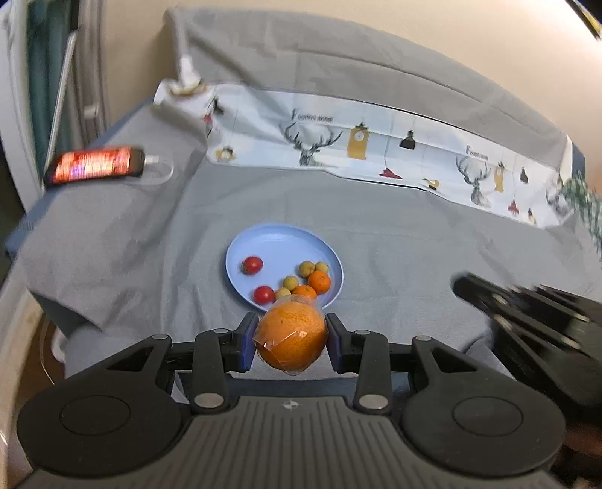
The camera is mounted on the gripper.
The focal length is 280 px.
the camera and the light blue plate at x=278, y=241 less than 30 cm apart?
No.
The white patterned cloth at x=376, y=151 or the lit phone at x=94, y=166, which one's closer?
The lit phone.
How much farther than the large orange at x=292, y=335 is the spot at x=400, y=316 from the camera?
Roughly 33.5 cm.
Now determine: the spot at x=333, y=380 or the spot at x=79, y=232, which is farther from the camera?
The spot at x=333, y=380.
